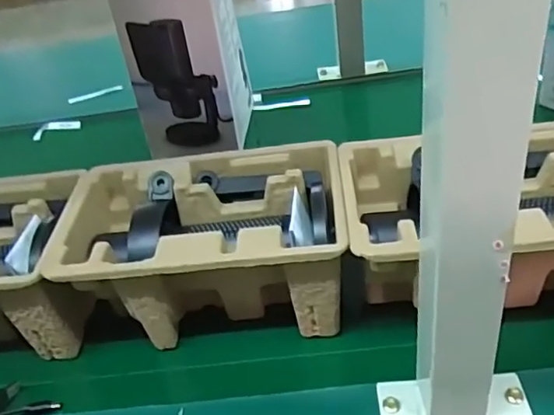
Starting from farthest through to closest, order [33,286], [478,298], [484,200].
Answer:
1. [33,286]
2. [478,298]
3. [484,200]

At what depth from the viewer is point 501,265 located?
28.7cm

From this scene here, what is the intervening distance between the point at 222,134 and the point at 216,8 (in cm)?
14.3

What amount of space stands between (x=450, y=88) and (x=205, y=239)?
218mm

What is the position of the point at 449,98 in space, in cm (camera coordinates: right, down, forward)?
(7.8, -5.0, 25.4)

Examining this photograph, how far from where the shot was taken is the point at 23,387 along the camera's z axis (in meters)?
0.478

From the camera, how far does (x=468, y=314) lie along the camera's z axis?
0.311m

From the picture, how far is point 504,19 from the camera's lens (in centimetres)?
22.1

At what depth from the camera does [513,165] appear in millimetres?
250

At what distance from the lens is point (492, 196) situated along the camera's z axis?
0.263 metres

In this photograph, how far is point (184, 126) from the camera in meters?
0.691

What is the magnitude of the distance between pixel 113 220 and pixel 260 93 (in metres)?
0.363

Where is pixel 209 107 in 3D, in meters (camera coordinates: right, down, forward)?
(-0.079, -0.117, 0.654)

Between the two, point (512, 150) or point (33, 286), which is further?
point (33, 286)

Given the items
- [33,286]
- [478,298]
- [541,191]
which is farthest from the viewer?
[541,191]

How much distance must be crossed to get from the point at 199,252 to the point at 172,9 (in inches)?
12.31

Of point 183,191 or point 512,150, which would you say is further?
point 183,191

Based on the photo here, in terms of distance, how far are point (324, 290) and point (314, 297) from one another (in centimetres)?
1.1

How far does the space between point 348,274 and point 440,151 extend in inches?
8.69

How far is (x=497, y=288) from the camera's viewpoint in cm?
29.6

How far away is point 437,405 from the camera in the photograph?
0.354 m

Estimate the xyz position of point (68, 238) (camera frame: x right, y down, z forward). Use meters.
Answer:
(-0.164, 0.024, 0.439)

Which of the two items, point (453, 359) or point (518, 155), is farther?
point (453, 359)
